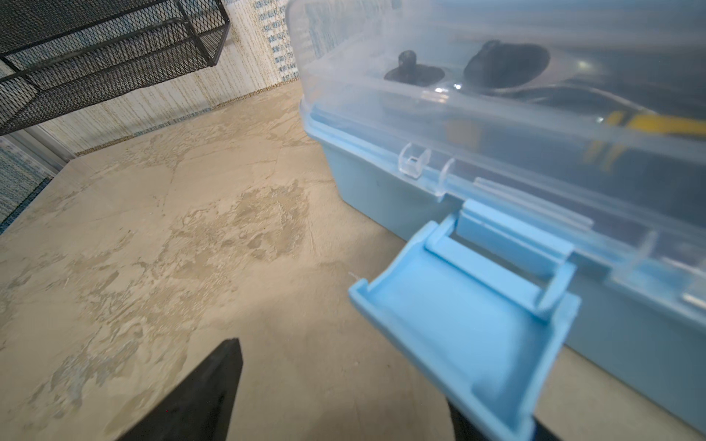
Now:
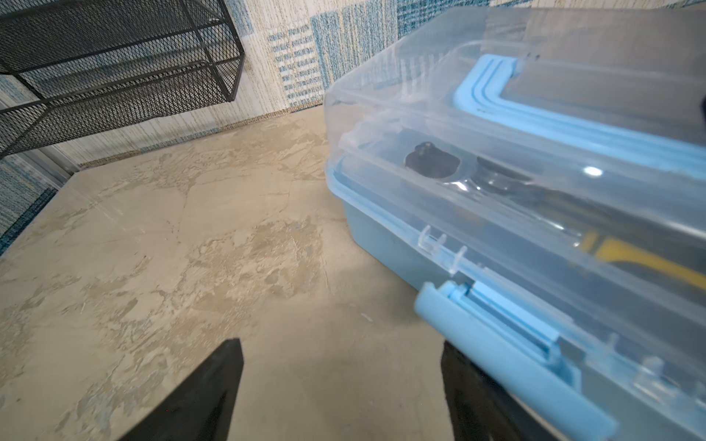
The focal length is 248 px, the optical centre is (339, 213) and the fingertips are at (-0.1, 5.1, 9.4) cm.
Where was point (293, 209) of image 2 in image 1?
[280, 174]
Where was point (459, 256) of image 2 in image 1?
[444, 171]
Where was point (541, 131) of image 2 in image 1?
out of view
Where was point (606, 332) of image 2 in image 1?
[641, 232]
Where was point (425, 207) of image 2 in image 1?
[408, 127]
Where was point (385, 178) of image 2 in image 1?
[363, 103]
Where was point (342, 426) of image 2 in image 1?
[324, 389]
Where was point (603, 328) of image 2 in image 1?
[637, 227]
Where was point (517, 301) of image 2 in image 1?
[519, 214]
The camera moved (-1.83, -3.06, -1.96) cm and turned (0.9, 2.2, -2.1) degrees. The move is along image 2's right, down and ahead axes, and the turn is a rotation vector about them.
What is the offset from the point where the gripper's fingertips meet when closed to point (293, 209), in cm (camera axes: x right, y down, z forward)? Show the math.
In image 1: (280, 174)
Lens distortion: small, but non-square pixels can throw off triangulation
Depth by eye: about 26.8 cm
Right of the camera = (x - centre x) * depth / focal length = (293 - 339) * 26.8 / 248 = -5.0 cm
Down from the camera = (y - centre y) * depth / focal length = (209 - 213) * 26.8 / 248 = -0.4 cm
From the fingertips = (right, down, depth) - fingertips = (-5.0, -0.4, 26.8) - (-0.1, 5.1, 9.4) = (-4.9, -5.5, 17.4) cm
If I closed now, would that point be between the fingertips? no
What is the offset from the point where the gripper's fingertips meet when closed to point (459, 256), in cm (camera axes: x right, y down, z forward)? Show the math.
In image 1: (444, 171)
Lens distortion: small
Corrected for the turn = (444, 171) rotated by (-0.9, -2.2, 2.1) degrees = (434, 179)
Shift in y = 179 - 256 = -77 px
Pixels from centre = 179 - 213 = -34 px
Depth = (focal length * move down - pixels from centre * move ahead) / shift = (248 * (-3.06) - (-34) * (-1.96)) / (-77) = (-758.88 - 66.64) / (-77) = -825.52 / (-77) = 10.7 cm
Right of the camera = (x - centre x) * depth / focal length = (459 - 339) * 10.7 / 248 = 5.2 cm
Down from the camera = (y - centre y) * depth / focal length = (256 - 213) * 10.7 / 248 = 1.9 cm
From the fingertips = (right, down, depth) - fingertips = (5.2, 1.9, 10.7) - (-0.1, 5.1, 9.4) = (5.3, -3.2, 1.3) cm
If I closed now, would that point be between the fingertips? no
